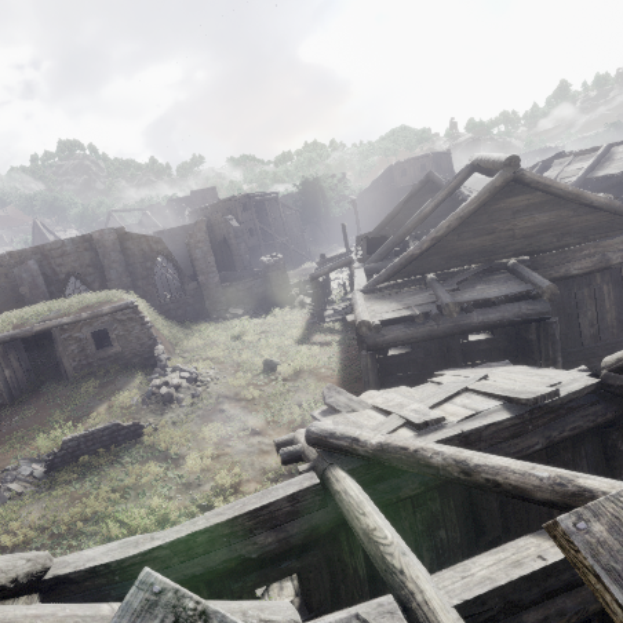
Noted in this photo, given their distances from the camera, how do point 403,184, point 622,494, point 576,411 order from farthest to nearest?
point 403,184
point 576,411
point 622,494

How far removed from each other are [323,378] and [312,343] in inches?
185

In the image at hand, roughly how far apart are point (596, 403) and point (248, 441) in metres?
9.21

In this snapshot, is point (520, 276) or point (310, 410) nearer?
point (520, 276)

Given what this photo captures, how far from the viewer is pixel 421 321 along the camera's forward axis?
11997 mm

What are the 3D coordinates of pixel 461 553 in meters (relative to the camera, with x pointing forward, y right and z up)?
(7.26, 2.44, -4.02)

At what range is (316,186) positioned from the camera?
69909mm

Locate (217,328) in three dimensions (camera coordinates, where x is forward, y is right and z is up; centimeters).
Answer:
(2441, -541, -104)

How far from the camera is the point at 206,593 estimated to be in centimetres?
599

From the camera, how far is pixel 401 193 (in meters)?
62.5

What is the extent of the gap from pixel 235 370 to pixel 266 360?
4.76 feet

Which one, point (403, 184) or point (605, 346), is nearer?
point (605, 346)

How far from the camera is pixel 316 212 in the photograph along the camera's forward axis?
7072 centimetres

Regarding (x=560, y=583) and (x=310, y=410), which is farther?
(x=310, y=410)

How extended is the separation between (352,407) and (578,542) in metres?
7.83

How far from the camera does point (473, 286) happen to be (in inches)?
509

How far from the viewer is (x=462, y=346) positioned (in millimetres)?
13955

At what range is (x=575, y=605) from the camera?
14.0 feet

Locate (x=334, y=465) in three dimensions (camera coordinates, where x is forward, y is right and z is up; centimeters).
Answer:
(633, 31, -226)

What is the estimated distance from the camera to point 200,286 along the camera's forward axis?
2799 centimetres

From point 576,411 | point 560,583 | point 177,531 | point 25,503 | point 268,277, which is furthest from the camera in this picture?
point 268,277

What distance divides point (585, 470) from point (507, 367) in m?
2.31

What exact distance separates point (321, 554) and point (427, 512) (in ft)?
5.94
